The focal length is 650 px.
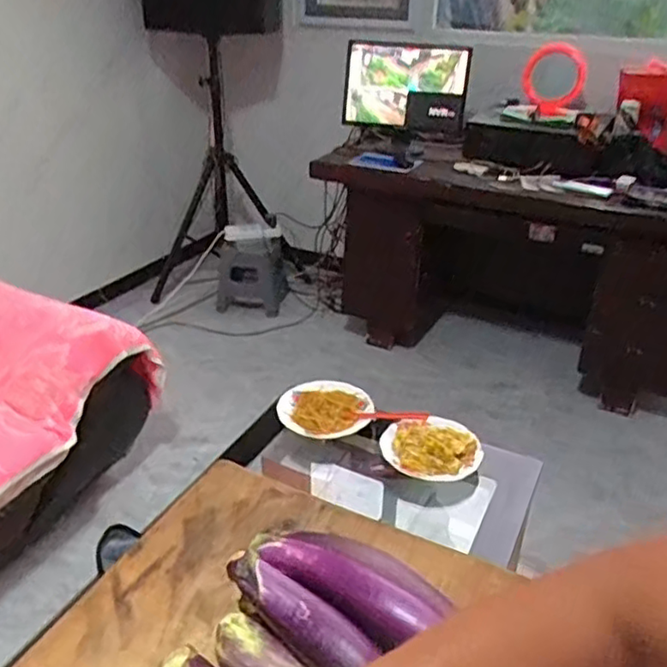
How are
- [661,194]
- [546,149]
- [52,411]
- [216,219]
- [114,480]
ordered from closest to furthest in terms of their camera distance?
[52,411], [114,480], [661,194], [546,149], [216,219]

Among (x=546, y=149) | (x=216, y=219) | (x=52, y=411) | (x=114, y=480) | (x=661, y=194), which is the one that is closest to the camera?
(x=52, y=411)

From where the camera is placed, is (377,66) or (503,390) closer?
(377,66)

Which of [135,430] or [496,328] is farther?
[496,328]

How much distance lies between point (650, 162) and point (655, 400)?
858 millimetres

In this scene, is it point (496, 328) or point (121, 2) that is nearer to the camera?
point (121, 2)

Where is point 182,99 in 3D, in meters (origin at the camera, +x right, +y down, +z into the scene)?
(-0.607, -0.937, 2.591)

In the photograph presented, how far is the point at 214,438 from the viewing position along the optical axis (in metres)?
2.06

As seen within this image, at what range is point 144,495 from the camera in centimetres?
181.9

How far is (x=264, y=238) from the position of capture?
273.0 centimetres

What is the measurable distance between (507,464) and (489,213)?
114.0cm

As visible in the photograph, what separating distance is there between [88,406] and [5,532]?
34.2cm

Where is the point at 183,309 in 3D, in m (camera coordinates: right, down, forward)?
(-0.662, -0.107, 2.842)

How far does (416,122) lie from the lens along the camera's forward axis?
7.433 ft

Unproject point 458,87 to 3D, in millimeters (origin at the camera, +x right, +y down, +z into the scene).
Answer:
(430, -846, 2225)

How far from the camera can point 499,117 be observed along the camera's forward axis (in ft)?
7.90

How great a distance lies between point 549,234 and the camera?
212.9cm

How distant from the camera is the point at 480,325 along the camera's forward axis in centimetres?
286.2

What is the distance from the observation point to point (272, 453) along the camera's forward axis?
1.45 metres

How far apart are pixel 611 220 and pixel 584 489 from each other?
2.731ft

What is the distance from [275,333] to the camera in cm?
273.8

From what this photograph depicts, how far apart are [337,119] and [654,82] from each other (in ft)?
4.05

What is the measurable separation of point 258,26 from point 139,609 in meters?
2.25
